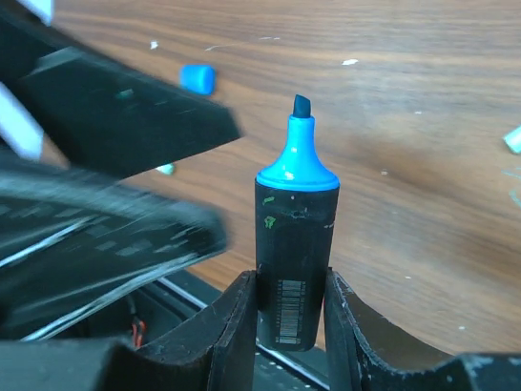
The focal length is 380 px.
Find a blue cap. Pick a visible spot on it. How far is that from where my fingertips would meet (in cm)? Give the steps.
Where the fingertips would meet: pixel (291, 280), depth ≈ 14.9 cm
Blue cap: pixel (197, 77), depth ≈ 34.4 cm
Ahead = object depth − fingertip depth = 34.4 − 14.9 = 19.5 cm
Right of the fingertips ≈ -8.8 cm
Down from the fingertips ≈ -16.3 cm
Total distance = √(ahead² + right² + down²) = √(19.5² + (-8.8)² + (-16.3)²) = 26.9 cm
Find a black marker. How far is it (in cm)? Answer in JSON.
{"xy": [297, 238], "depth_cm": 12.4}
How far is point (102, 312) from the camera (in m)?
0.396
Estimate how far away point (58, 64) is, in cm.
13.1
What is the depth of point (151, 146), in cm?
15.4
